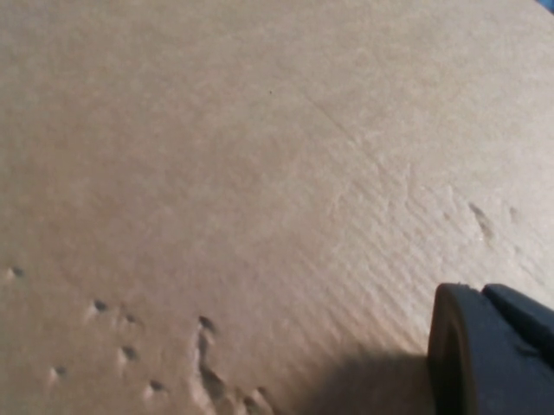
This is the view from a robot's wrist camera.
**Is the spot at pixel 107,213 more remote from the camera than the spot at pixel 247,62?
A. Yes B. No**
B

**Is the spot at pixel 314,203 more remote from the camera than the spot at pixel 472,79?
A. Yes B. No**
B

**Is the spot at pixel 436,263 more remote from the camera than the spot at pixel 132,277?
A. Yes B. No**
A

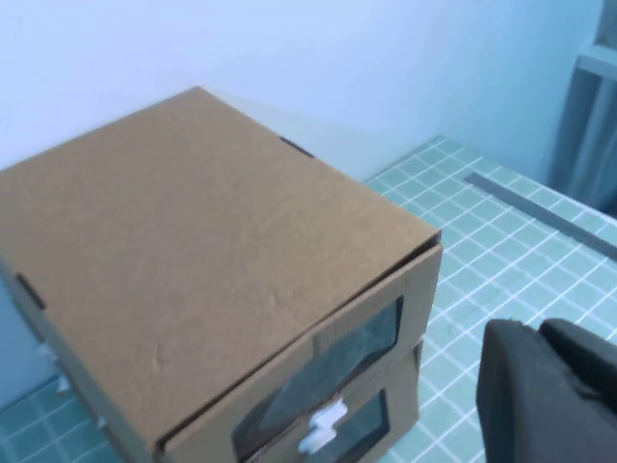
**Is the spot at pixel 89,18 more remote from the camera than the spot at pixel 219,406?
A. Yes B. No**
A

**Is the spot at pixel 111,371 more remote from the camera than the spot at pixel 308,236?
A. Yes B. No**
B

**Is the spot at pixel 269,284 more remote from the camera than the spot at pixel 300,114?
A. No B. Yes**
A

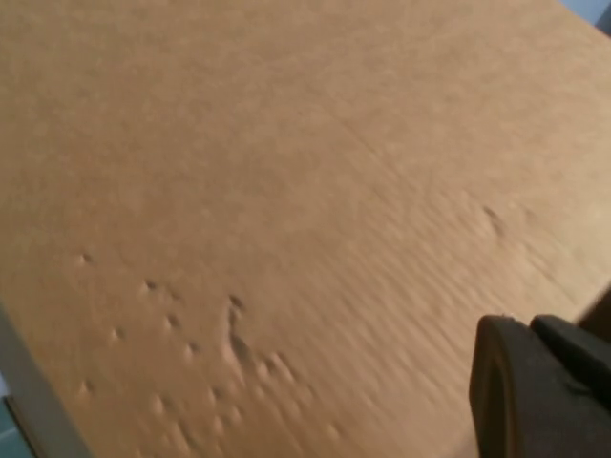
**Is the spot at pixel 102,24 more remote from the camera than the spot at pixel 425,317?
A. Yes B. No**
A

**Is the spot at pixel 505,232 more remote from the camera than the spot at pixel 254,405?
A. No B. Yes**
B

